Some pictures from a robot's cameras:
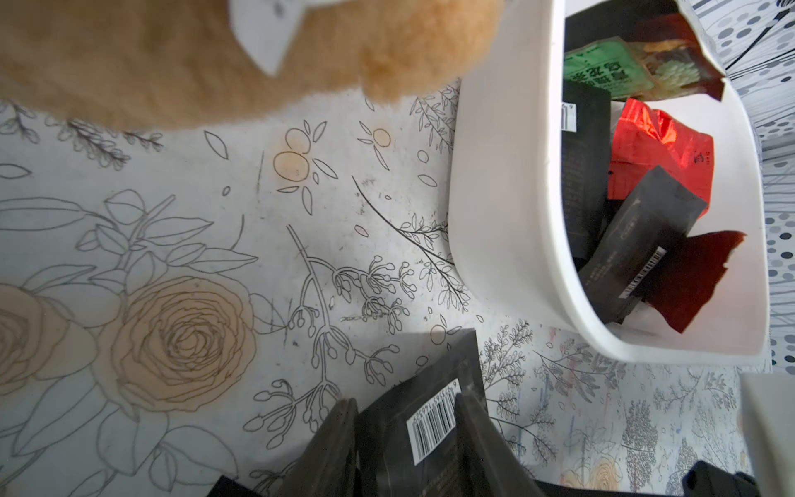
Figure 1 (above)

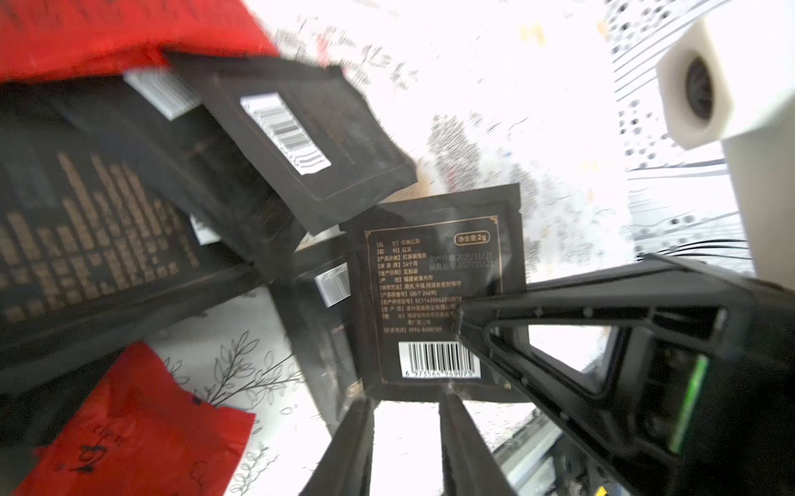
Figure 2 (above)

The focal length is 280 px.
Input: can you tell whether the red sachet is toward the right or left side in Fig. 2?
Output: left
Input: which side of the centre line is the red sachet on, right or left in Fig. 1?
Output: right
